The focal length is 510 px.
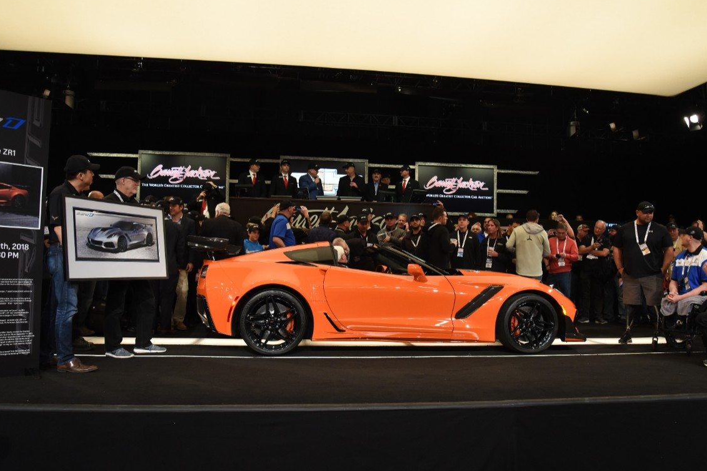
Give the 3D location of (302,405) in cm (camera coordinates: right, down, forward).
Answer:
(-23, 77, 231)

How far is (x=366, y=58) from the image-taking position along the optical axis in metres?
10.0

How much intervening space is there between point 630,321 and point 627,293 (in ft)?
1.09

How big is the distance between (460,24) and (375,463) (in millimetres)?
7759

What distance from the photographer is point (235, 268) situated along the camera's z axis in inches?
191

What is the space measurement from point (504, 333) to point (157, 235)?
11.4ft

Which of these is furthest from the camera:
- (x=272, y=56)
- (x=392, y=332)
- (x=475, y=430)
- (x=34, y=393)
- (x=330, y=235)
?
(x=272, y=56)

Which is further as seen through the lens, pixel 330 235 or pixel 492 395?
pixel 330 235

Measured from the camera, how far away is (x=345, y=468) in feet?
7.44

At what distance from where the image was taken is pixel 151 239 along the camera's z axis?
4701 millimetres

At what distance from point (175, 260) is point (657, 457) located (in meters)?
5.22

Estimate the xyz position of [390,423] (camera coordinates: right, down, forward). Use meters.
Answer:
(0.17, 0.85, 2.28)

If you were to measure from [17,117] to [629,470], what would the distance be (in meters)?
4.64

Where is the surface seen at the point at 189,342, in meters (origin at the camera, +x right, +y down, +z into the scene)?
(-1.80, 1.17, 5.59)

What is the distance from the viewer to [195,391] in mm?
3387

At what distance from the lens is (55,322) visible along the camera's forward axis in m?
4.04

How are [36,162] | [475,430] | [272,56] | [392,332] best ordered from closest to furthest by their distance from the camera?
1. [475,430]
2. [36,162]
3. [392,332]
4. [272,56]

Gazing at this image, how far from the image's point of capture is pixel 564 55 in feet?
30.9

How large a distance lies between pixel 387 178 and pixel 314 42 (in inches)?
129

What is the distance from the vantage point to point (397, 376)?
3.97 metres

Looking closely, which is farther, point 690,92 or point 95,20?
point 690,92

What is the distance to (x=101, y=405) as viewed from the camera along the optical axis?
89.4 inches

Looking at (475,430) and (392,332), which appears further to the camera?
(392,332)
